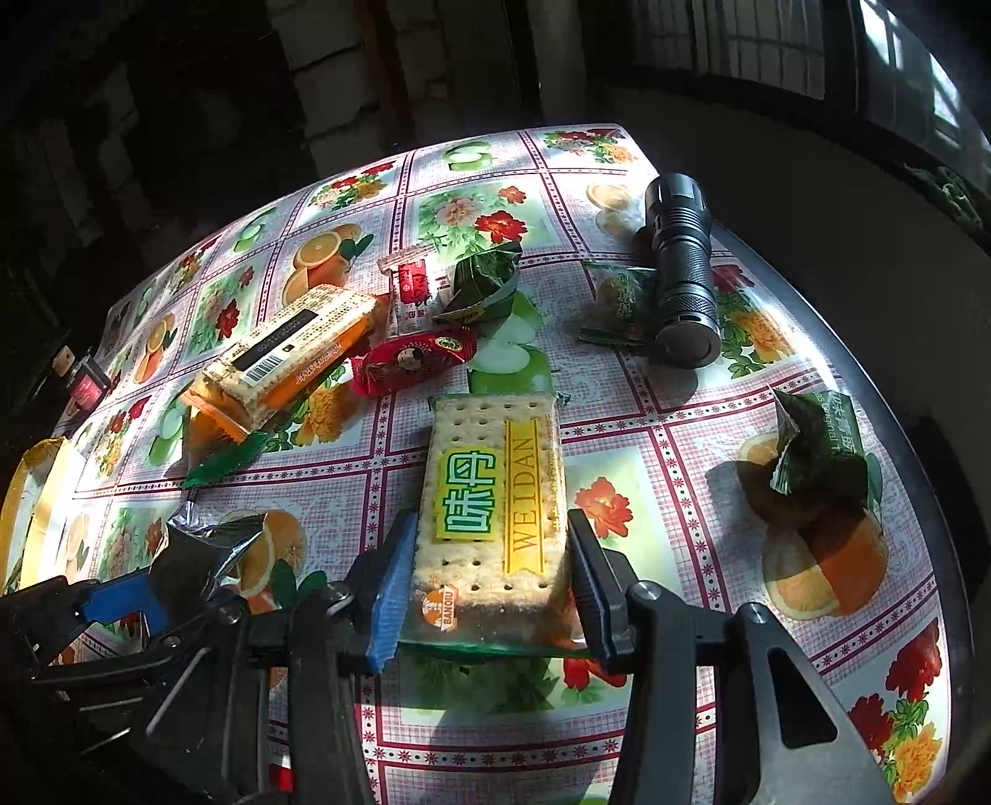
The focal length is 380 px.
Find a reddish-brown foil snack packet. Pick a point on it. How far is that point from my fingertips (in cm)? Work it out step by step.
Where the fingertips would meet: pixel (494, 524), depth ≈ 12.9 cm
Reddish-brown foil snack packet: pixel (404, 361), depth ≈ 18.0 cm
Ahead = object depth - fingertip depth = 18.0 - 12.9 = 5.1 cm
Right of the fingertips ≈ -4.3 cm
Down from the fingertips ≈ -6.4 cm
Straight-line distance = √(ahead² + right² + down²) = √(5.1² + (-4.3)² + (-6.4)²) = 9.2 cm
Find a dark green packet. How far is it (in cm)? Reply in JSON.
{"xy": [483, 283], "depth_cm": 18.8}
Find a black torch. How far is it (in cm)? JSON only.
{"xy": [679, 221], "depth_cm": 18.3}
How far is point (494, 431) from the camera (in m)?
0.13
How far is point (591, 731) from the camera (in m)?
0.09
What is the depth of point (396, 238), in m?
0.25
